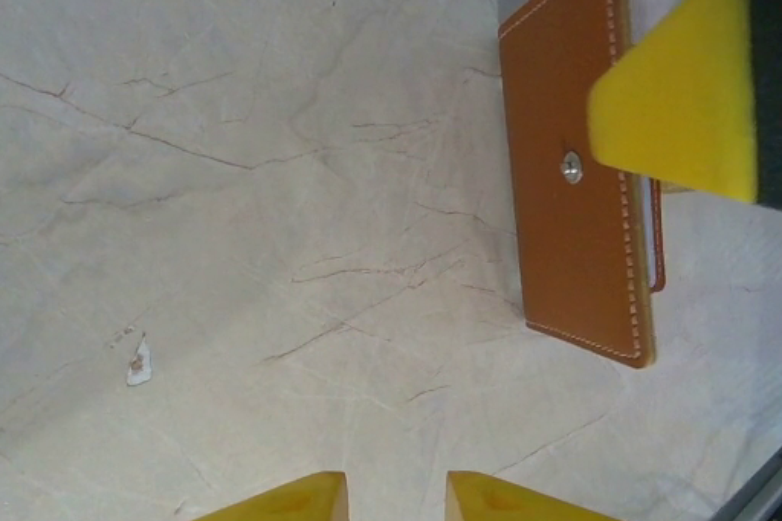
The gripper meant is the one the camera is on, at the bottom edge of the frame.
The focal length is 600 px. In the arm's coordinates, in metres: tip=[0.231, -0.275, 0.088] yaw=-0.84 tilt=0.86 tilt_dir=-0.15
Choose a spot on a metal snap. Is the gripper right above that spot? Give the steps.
Metal snap: pixel (568, 167)
Where the gripper would land: (201, 434)
Error right in the image: about 0.095 m
Error up in the image: about 0.072 m
Image right, in the arm's axes = (cos(yaw), sin(yaw)) = (cos(-0.84), sin(-0.84)) = (0.667, -0.745)
Image up, in the arm's axes = (-sin(yaw), cos(yaw)) = (0.745, 0.667)
Move = error right * image right + error up * image up = 0.095 * (0.667, -0.745) + 0.072 * (0.745, 0.667) = (0.117, -0.023) m
Goal = tip + move = (0.231, -0.275) + (0.117, -0.023) = (0.348, -0.298) m
Length of the move = sqrt(0.117^2 + (-0.023)^2) = 0.119 m
Lined up (within 0.02 m)? 0.119 >= 0.02, so no
